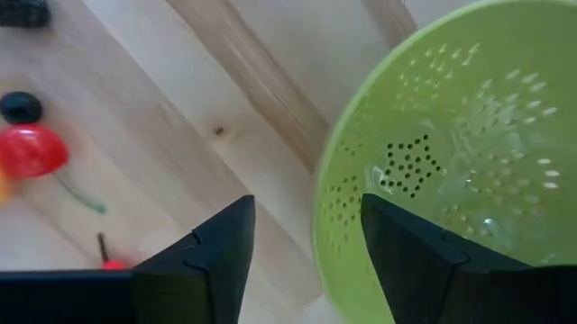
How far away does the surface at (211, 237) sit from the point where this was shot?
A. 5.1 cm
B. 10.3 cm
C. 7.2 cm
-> C
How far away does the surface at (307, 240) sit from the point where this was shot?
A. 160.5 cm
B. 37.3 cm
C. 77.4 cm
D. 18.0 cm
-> D
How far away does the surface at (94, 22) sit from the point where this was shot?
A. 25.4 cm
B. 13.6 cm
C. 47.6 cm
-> B
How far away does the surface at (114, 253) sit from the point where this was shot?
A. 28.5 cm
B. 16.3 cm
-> B
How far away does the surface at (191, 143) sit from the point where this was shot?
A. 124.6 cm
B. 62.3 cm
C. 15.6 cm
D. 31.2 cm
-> C
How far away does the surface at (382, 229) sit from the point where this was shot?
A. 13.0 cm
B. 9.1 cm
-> B
